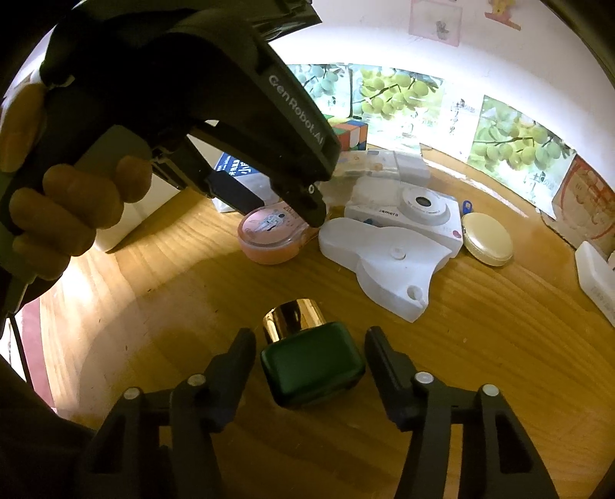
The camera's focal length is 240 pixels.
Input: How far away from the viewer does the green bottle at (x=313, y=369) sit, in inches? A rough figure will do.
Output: 3 in
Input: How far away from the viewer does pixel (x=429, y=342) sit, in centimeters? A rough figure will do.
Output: 12 cm
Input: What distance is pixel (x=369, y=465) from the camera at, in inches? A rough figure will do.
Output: 3 in
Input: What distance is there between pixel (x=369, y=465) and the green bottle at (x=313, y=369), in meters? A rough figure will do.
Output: 0.06 m
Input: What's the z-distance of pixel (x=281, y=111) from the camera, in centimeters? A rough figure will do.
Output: 6 cm
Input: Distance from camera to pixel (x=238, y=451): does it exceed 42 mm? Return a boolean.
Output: true
